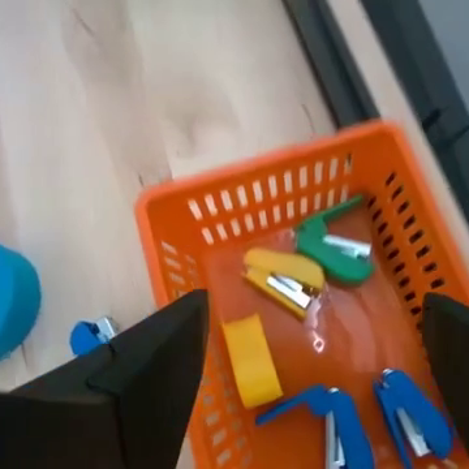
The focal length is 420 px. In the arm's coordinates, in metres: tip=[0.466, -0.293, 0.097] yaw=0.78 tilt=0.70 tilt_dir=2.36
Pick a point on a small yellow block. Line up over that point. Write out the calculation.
Small yellow block: at (254, 371)
Spot straight below the gripper: (300, 343)
Error right in the image: about -0.020 m
Error up in the image: about -0.014 m
Image right, in the arm's axes = (cos(yaw), sin(yaw)) = (cos(0.78), sin(0.78)) = (0.711, 0.703)
Image up, in the arm's axes = (-sin(yaw), cos(yaw)) = (-0.703, 0.711)
Move = error right * image right + error up * image up = -0.020 * (0.711, 0.703) + (-0.014) * (-0.703, 0.711) = (-0.004, -0.024) m
Goal = tip + move = (0.466, -0.293) + (-0.004, -0.024) = (0.462, -0.317) m
Length of the move = sqrt((-0.004)^2 + (-0.024)^2) = 0.024 m
Lined up before the move (within 0.02 m)? 0.024 >= 0.02, so no
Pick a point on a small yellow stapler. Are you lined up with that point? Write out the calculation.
Small yellow stapler: at (285, 274)
Spot straight below the gripper: (300, 343)
Error right in the image: about -0.007 m
Error up in the image: about 0.030 m
Image right, in the arm's axes = (cos(yaw), sin(yaw)) = (cos(0.78), sin(0.78)) = (0.711, 0.703)
Image up, in the arm's axes = (-sin(yaw), cos(yaw)) = (-0.703, 0.711)
Move = error right * image right + error up * image up = -0.007 * (0.711, 0.703) + 0.030 * (-0.703, 0.711) = (-0.026, 0.016) m
Goal = tip + move = (0.466, -0.293) + (-0.026, 0.016) = (0.440, -0.277) m
Length of the move = sqrt((-0.026)^2 + 0.016^2) = 0.031 m
Lined up (within 0.02 m)? 0.031 >= 0.02, so no
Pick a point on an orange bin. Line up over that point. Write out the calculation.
Orange bin: at (228, 210)
Spot straight below the gripper: (300, 343)
Error right in the image: about -0.033 m
Error up in the image: about 0.056 m
Image right, in the arm's axes = (cos(yaw), sin(yaw)) = (cos(0.78), sin(0.78)) = (0.711, 0.703)
Image up, in the arm's axes = (-sin(yaw), cos(yaw)) = (-0.703, 0.711)
Move = error right * image right + error up * image up = -0.033 * (0.711, 0.703) + 0.056 * (-0.703, 0.711) = (-0.063, 0.017) m
Goal = tip + move = (0.466, -0.293) + (-0.063, 0.017) = (0.403, -0.276) m
Length of the move = sqrt((-0.063)^2 + 0.017^2) = 0.065 m
Lined up before the move (within 0.02 m)? 0.065 >= 0.02, so no
